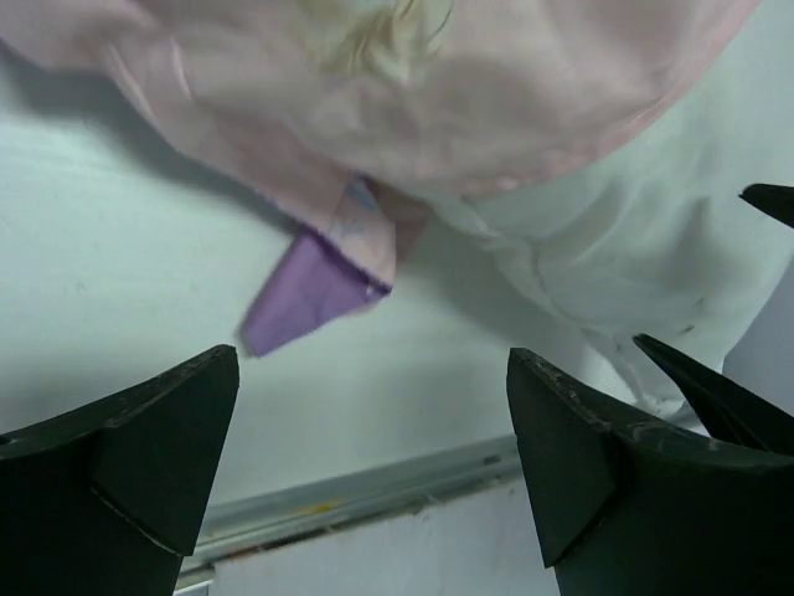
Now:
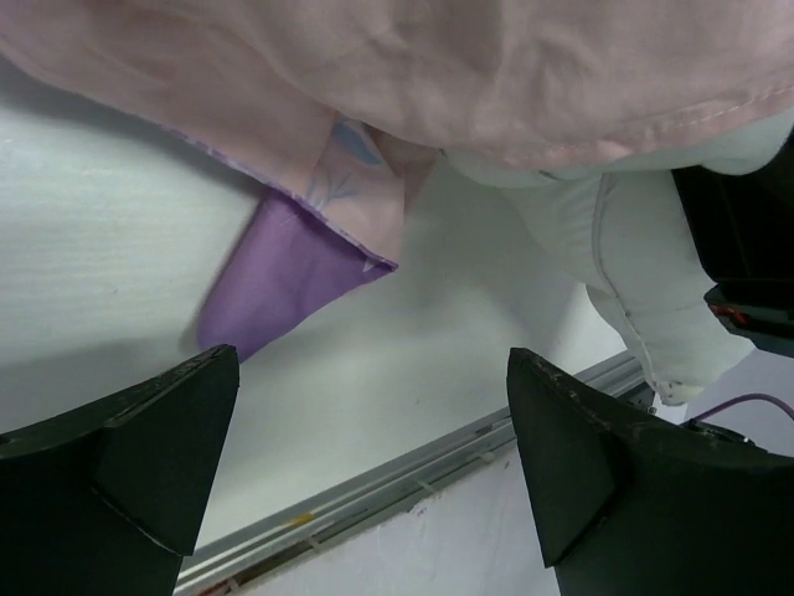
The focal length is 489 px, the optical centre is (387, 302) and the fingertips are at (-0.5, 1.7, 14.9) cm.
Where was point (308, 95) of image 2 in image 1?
[327, 161]
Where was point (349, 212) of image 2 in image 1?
[357, 245]
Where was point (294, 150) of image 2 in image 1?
[316, 204]
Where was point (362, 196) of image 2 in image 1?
[366, 233]
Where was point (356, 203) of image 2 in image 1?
[362, 238]
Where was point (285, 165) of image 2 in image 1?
[315, 211]
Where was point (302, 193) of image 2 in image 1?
[325, 229]
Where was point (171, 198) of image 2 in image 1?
[236, 234]
